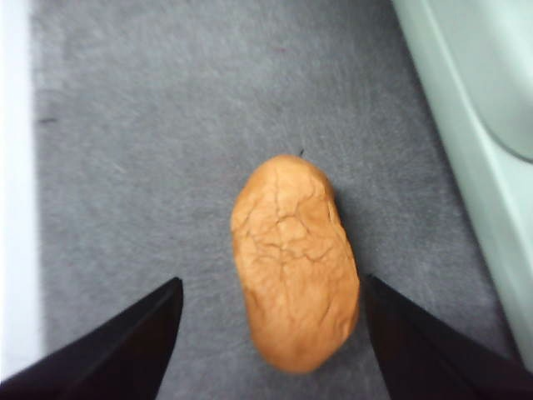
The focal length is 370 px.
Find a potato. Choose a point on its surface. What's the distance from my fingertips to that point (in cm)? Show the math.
Where the fingertips would meet: pixel (276, 289), depth ≈ 12.3 cm
Potato: pixel (293, 254), depth ≈ 14.8 cm
Ahead = object depth - fingertip depth = 14.8 - 12.3 = 2.5 cm
Right of the fingertips ≈ 0.7 cm
Down from the fingertips ≈ -0.8 cm
Distance = √(ahead² + right² + down²) = √(2.5² + 0.7² + (-0.8)²) = 2.7 cm
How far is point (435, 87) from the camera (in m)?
0.177
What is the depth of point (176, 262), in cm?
19.2
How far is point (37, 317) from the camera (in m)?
0.183
